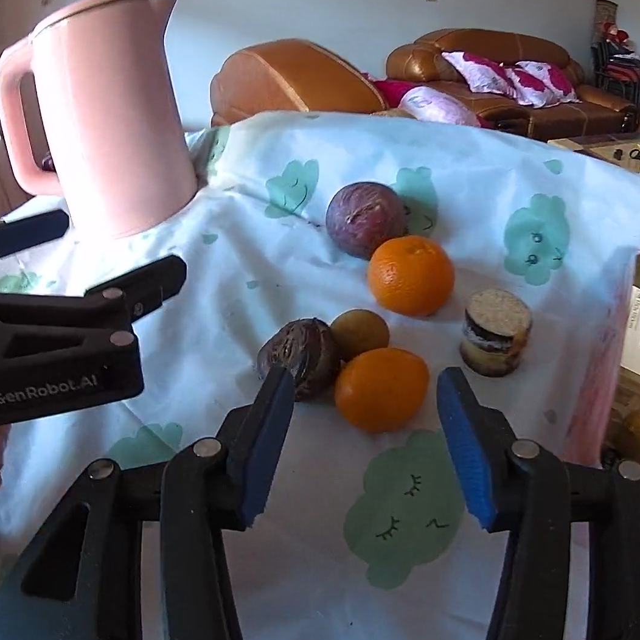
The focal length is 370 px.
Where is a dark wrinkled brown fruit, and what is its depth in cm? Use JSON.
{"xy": [301, 357], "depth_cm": 15.2}
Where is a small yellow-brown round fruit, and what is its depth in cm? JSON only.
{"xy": [360, 333], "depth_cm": 17.2}
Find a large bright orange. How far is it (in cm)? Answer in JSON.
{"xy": [410, 275], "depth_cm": 19.0}
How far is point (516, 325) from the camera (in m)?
0.160
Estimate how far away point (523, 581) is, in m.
0.040
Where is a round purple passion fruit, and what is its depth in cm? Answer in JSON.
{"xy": [366, 218], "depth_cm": 21.7}
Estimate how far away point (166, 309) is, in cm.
20.7
